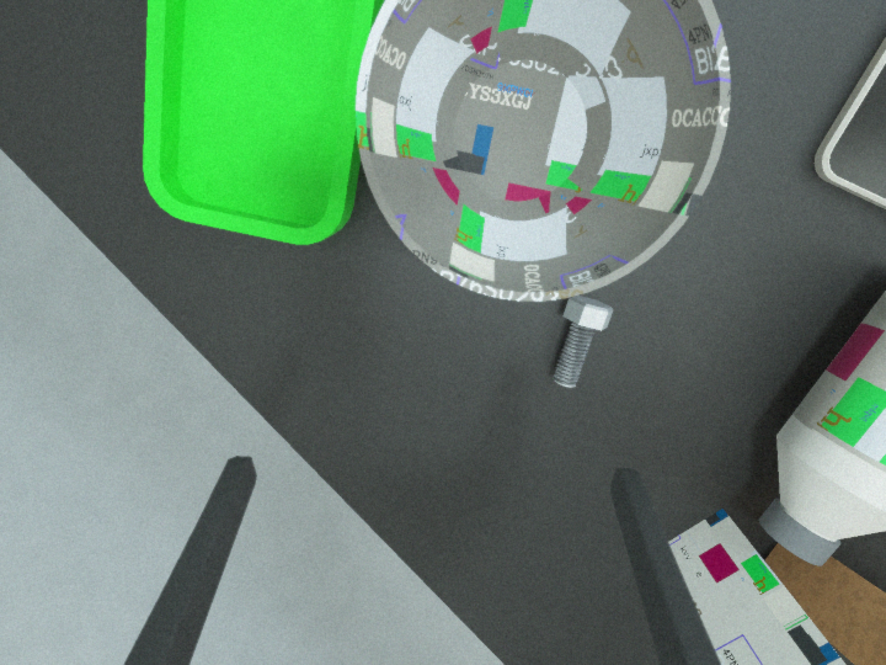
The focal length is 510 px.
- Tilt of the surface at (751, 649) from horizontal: 79°
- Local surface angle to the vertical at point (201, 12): 90°
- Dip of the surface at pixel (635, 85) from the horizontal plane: 57°
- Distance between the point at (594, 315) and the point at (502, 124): 9 centimeters
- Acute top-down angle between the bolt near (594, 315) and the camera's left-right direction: 76°
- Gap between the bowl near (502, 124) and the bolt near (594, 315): 3 centimeters
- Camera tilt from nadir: 17°
